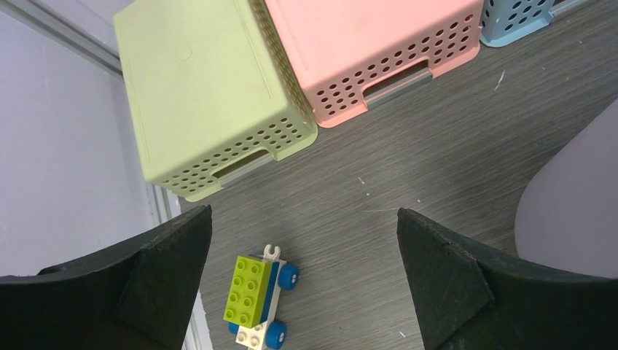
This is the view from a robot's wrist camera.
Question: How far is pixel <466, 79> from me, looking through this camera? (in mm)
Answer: About 353 mm.

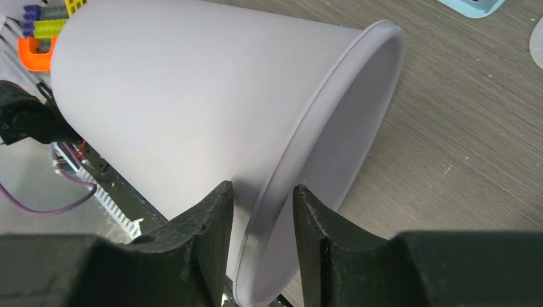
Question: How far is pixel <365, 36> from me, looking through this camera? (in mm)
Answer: About 142 mm.

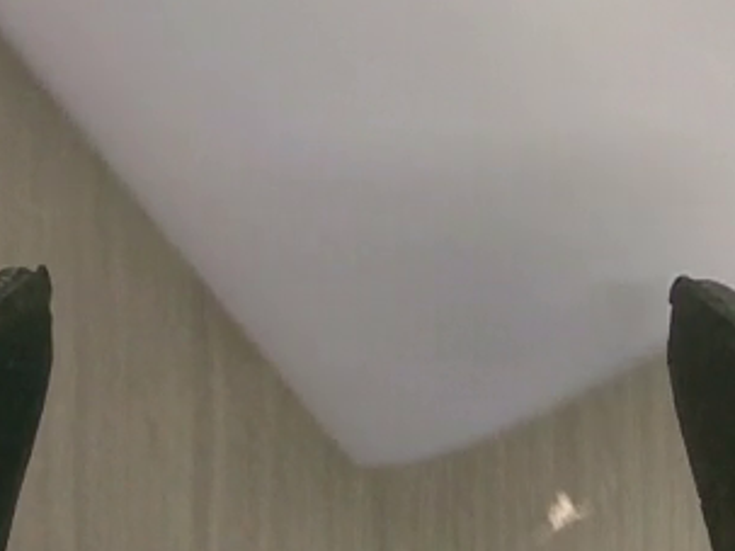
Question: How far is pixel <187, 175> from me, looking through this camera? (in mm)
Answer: About 214 mm.

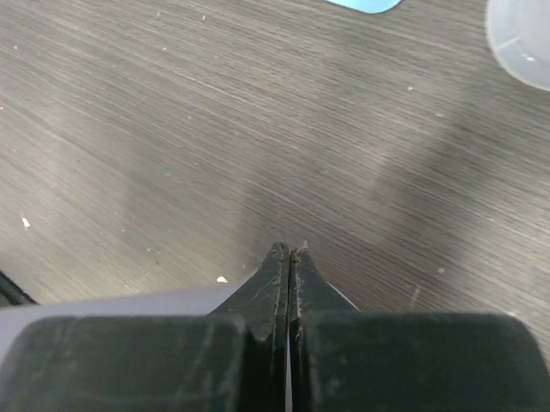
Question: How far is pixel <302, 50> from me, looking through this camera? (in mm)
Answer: About 231 mm.

